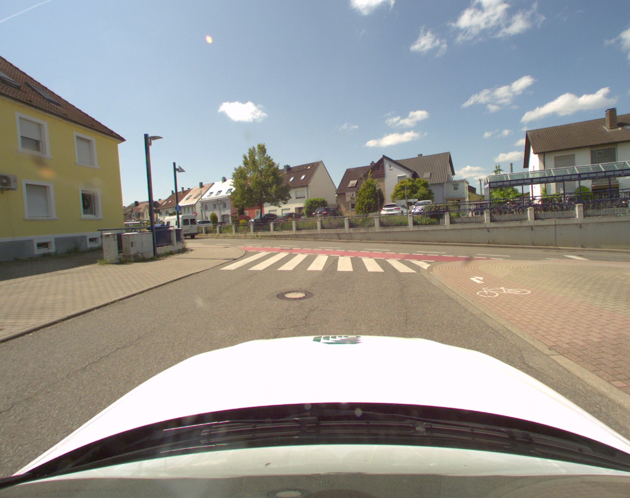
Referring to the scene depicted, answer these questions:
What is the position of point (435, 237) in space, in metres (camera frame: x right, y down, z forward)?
(8.78, -0.87, 20.72)

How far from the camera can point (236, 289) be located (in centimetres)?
708

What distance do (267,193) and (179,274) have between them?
22.3m

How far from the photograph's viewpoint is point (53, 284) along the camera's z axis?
7.83 metres

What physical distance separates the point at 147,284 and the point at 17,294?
7.96 feet

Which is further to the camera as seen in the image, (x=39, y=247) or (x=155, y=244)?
(x=39, y=247)

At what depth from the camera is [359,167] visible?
4857 centimetres

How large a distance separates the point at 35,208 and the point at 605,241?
30957mm

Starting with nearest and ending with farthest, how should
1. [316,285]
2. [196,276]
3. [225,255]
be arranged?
[316,285] → [196,276] → [225,255]

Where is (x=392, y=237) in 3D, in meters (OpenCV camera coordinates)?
(6.01, -0.90, 22.11)

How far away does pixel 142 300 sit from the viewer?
643cm

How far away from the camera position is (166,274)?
9.15 meters

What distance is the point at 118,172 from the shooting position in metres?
20.1

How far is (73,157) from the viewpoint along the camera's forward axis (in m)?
16.7

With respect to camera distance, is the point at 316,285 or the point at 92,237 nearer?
the point at 316,285

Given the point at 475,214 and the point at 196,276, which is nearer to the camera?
the point at 196,276

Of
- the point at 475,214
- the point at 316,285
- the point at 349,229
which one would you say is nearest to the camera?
the point at 316,285

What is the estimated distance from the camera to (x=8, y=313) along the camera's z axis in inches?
221

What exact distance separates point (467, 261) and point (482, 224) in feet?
31.8

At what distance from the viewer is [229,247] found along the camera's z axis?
18941mm

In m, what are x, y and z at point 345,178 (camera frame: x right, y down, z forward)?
(5.26, -11.58, 47.95)

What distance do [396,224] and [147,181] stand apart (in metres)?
16.3

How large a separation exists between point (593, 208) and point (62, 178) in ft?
99.3
